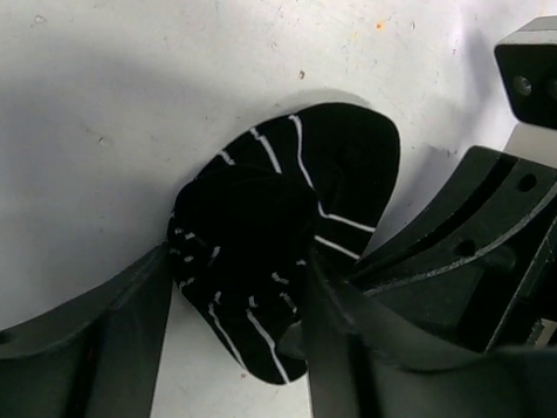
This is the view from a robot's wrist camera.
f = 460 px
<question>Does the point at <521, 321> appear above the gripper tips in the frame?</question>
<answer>no</answer>
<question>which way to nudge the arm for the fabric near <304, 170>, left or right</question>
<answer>right</answer>
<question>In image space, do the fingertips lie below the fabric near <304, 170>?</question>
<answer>yes</answer>
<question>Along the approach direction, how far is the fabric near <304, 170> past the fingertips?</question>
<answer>0.037 m</answer>
